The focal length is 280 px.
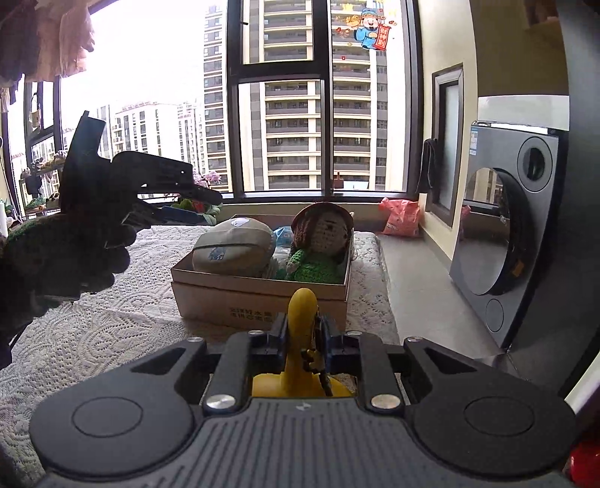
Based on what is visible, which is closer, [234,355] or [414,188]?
[234,355]

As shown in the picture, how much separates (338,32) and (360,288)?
2.01 meters

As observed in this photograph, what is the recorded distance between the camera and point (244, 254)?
0.28m

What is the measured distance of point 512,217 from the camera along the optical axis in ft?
2.31

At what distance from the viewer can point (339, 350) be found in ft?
0.30

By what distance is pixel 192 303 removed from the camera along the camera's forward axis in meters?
0.30

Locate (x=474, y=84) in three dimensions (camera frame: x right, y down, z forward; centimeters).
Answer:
(83.0, -81.8, 97.9)

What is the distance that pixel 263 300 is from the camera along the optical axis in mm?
277

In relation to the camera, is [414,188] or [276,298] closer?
[276,298]

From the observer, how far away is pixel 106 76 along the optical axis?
1.62m

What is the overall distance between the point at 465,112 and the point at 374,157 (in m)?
0.88

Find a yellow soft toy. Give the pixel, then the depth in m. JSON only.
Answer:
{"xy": [302, 312], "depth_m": 0.114}

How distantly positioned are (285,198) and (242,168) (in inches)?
15.63

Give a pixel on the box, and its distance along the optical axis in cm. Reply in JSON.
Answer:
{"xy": [259, 297], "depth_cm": 27.6}

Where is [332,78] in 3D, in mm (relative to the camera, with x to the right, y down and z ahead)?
(208, -1230, 1690)

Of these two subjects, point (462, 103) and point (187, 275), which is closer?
point (187, 275)

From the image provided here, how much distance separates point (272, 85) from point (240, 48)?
378mm

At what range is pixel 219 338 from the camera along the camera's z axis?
0.934 feet

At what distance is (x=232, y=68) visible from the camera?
1.64 m
